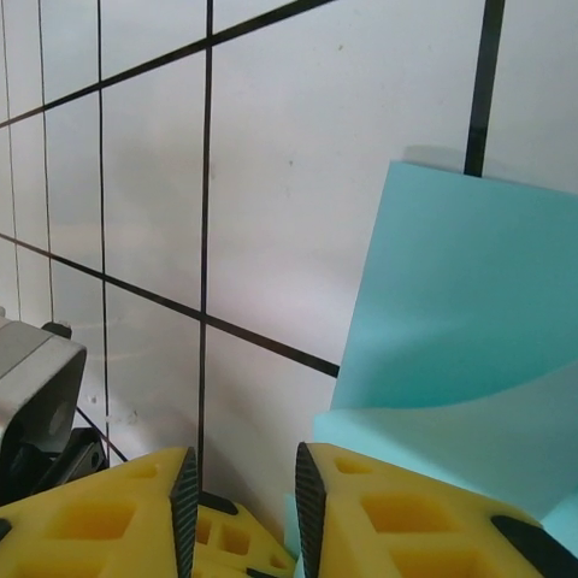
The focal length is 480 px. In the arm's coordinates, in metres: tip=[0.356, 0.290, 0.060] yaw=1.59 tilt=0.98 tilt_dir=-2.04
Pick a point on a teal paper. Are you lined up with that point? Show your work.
Teal paper: at (493, 283)
Where the gripper would land if it went straight down: (381, 423)
Gap right in the image: about 0.025 m
Gap up in the image: about 0.035 m
Image right, in the arm's axes = (cos(yaw), sin(yaw)) = (cos(1.59), sin(1.59)) = (-0.019, 1.000)
Image up, in the arm's axes = (-sin(yaw), cos(yaw)) = (-1.000, -0.019)
Move = gap right * image right + gap up * image up = 0.025 * (-0.019, 1.000) + 0.035 * (-1.000, -0.019) = (-0.035, 0.024) m
Target = tip + move = (0.356, 0.290) + (-0.035, 0.024) = (0.321, 0.314) m
Length of the move = sqrt((-0.035)^2 + 0.024^2) = 0.042 m
Lined up (within 0.02 m)? 0.042 >= 0.02, so no
